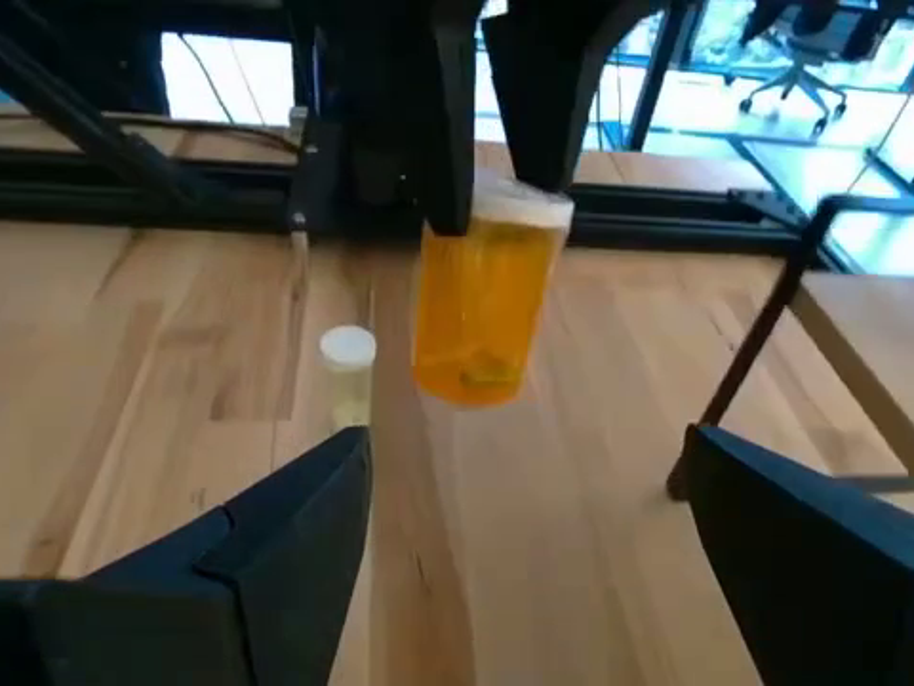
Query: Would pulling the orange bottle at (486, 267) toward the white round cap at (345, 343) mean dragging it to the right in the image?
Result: No.
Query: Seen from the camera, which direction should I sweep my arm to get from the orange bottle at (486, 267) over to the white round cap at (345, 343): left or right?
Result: Left.
